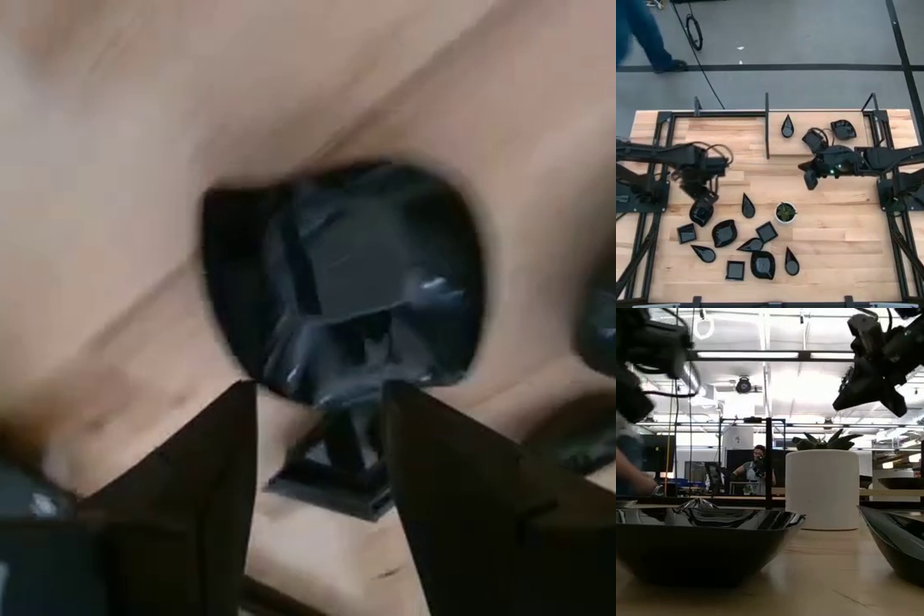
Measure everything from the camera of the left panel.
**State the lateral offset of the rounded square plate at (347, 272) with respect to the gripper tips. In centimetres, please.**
1.1 to the right

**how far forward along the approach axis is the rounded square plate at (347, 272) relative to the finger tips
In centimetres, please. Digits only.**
6.0

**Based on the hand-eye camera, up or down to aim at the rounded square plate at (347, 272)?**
up

